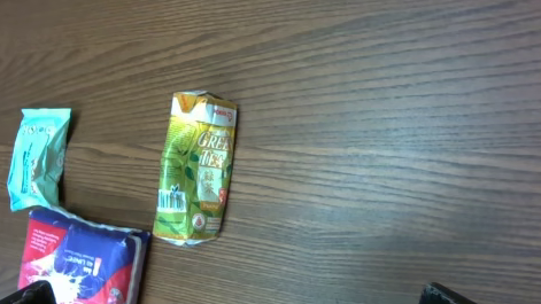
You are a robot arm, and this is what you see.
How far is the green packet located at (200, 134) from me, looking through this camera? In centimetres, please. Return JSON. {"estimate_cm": 33.0}
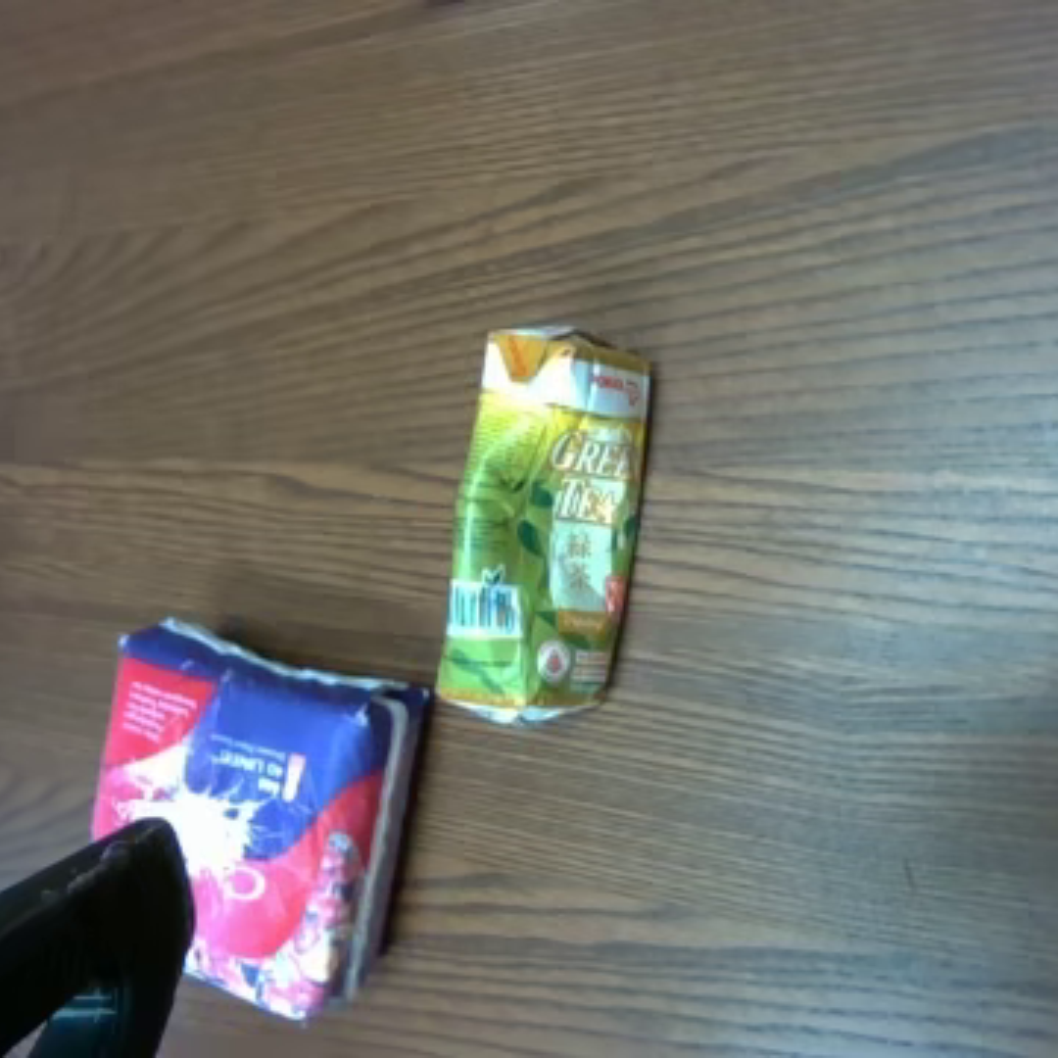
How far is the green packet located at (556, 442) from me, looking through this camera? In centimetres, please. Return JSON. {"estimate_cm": 33.1}
